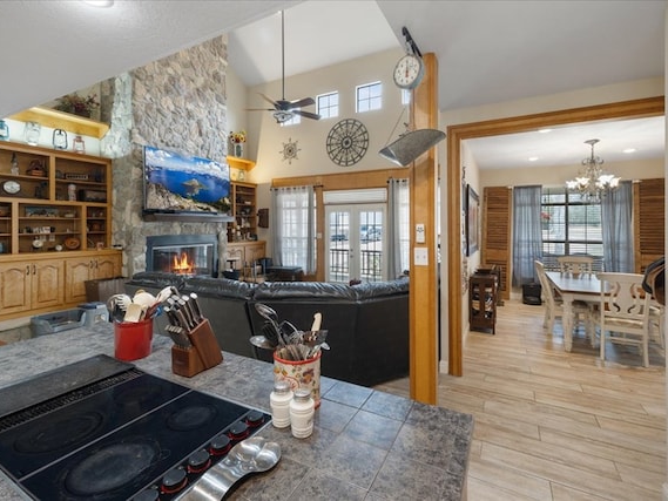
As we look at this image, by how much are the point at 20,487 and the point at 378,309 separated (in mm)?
2286

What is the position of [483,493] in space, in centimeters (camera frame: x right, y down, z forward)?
(81, 132, 182)

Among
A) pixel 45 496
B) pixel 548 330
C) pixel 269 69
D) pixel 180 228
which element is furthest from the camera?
pixel 269 69

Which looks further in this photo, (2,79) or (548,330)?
(548,330)

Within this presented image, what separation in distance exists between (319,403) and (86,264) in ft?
16.3

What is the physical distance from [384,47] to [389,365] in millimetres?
6419

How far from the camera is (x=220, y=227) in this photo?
6.55 meters

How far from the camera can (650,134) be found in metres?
4.28

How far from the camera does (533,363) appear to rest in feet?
11.7

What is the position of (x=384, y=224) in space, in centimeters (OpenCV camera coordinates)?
(102, -53, 681)

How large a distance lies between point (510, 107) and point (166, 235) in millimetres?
5122

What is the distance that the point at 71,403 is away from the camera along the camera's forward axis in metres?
1.04

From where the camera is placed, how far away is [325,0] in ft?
19.4

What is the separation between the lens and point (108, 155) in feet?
17.0

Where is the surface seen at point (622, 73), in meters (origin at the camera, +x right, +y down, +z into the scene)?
(2.18, -1.34, 2.54)

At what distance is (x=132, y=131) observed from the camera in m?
4.95

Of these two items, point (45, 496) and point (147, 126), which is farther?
point (147, 126)

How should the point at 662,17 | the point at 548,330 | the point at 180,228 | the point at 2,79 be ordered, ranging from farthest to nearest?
the point at 180,228 > the point at 548,330 > the point at 2,79 > the point at 662,17

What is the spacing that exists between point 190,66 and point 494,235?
6722 mm

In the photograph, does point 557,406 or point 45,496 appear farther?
point 557,406

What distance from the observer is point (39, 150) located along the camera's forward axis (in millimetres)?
4275

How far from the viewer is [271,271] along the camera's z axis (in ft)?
24.6

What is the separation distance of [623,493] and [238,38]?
28.5 feet
